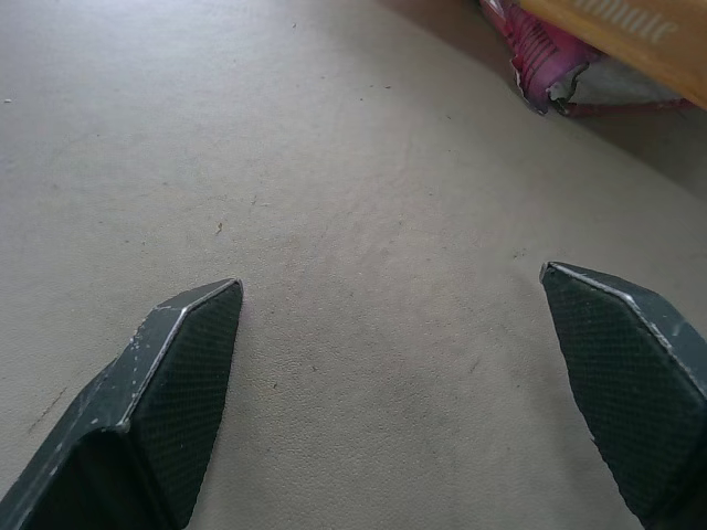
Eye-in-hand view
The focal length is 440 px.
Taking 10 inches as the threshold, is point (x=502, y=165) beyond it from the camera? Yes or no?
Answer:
No.
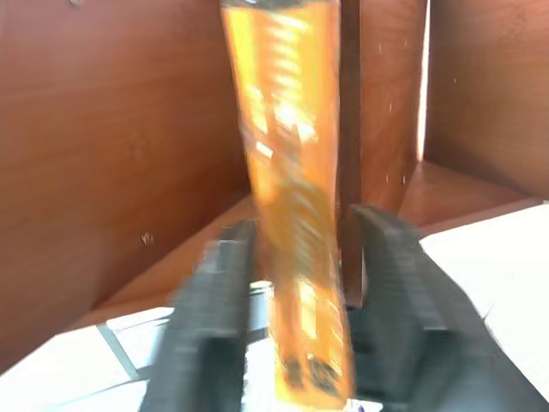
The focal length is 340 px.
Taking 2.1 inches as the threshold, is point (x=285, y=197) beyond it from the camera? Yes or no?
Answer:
Yes.
